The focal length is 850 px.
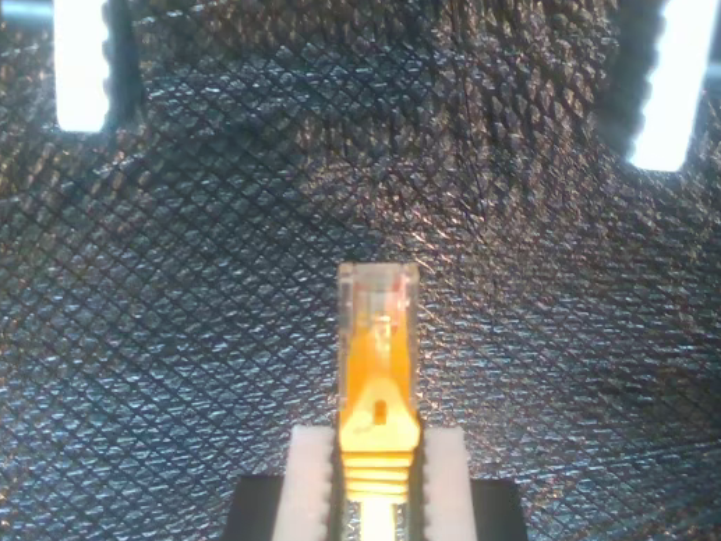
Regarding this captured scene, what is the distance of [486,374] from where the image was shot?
16.91 inches

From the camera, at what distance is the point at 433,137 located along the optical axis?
0.428 meters

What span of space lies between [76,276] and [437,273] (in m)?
0.178

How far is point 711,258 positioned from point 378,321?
1.165ft

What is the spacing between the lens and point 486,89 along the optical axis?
0.429 m

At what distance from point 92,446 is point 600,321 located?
0.852 feet

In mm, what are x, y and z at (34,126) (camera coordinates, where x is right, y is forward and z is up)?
(-157, 418, 70)

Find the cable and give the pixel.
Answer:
(378, 377)

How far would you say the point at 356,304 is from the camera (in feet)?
0.426

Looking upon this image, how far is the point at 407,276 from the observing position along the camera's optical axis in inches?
5.21

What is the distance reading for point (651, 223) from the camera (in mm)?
434

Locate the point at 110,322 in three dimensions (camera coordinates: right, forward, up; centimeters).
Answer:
(-12.2, 42.1, -2.6)

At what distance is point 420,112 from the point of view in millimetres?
427

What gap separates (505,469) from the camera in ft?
1.401

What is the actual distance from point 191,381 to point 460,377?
134mm
